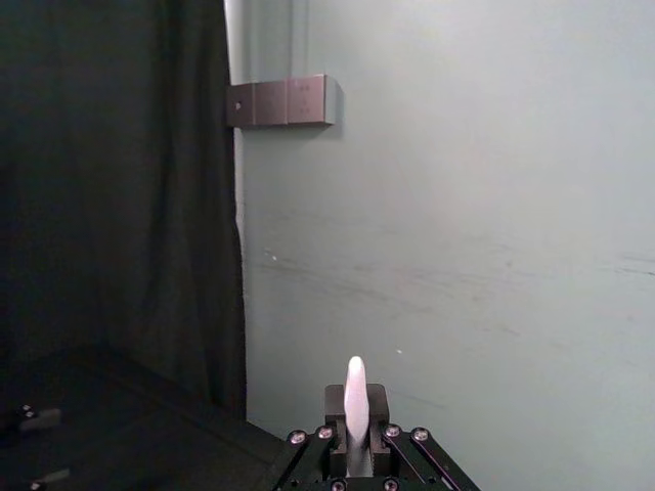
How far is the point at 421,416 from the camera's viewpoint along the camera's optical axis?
0.801m

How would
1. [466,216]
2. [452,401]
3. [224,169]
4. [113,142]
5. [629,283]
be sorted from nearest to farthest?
1. [629,283]
2. [466,216]
3. [452,401]
4. [113,142]
5. [224,169]

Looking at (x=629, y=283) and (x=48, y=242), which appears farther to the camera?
(x=48, y=242)

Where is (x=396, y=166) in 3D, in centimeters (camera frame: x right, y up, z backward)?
(12.9, 14.8, -74.5)

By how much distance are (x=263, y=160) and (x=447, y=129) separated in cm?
42.0

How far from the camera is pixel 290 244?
2.996 ft

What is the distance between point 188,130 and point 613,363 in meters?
0.902

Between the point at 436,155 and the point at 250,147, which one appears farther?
the point at 250,147

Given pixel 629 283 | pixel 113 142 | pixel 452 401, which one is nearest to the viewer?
pixel 629 283

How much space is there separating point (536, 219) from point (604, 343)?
0.212 meters

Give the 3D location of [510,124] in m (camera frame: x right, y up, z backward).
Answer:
(0.289, 0.192, -0.632)

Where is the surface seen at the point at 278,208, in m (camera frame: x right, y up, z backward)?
(-0.109, 0.086, -0.915)

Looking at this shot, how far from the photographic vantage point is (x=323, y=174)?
83.4 centimetres

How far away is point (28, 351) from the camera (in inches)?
31.28

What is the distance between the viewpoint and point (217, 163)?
0.915m

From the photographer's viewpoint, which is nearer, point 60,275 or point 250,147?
point 60,275

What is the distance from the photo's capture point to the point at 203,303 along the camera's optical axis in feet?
3.194

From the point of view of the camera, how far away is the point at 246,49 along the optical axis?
884mm

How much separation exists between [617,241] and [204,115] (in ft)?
2.665

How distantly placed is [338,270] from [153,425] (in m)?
0.438

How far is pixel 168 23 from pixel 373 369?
2.749 ft

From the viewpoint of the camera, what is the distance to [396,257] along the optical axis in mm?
774

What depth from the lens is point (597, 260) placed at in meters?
0.597
